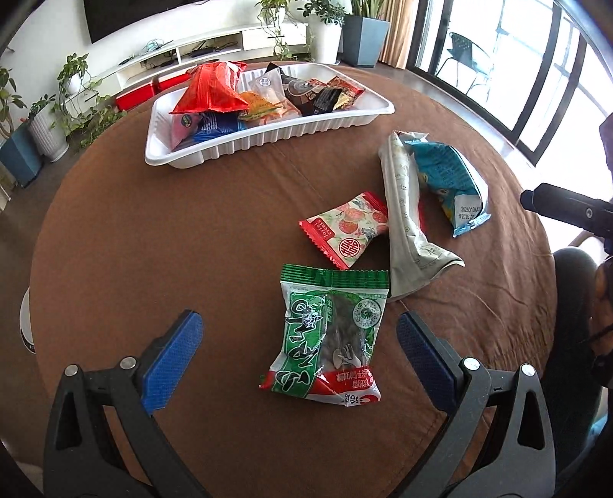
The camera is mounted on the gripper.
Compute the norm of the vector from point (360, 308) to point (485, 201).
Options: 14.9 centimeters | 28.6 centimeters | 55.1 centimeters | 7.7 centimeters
14.9 centimeters
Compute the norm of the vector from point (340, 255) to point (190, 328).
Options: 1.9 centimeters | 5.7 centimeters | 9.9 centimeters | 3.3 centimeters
9.9 centimeters
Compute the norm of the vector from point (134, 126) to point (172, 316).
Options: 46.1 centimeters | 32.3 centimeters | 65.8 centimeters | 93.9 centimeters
32.3 centimeters
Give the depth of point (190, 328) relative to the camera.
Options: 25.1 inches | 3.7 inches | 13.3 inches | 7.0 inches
3.7 inches
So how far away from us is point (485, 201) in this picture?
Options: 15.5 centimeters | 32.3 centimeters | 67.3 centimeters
15.5 centimeters
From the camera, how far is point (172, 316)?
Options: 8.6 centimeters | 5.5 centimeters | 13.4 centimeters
13.4 centimeters
